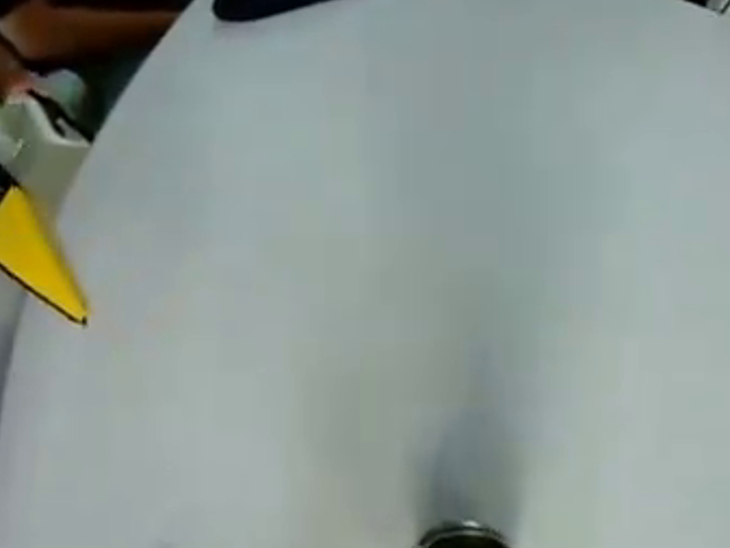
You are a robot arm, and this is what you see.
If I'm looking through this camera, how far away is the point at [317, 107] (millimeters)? Estimated at 226 millimeters.
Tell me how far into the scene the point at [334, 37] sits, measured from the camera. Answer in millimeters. Depth: 252 millimeters.
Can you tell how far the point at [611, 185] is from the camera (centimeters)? Somewhere near 18.2 centimeters.
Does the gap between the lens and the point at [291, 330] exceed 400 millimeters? no
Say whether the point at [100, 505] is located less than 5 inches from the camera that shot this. no
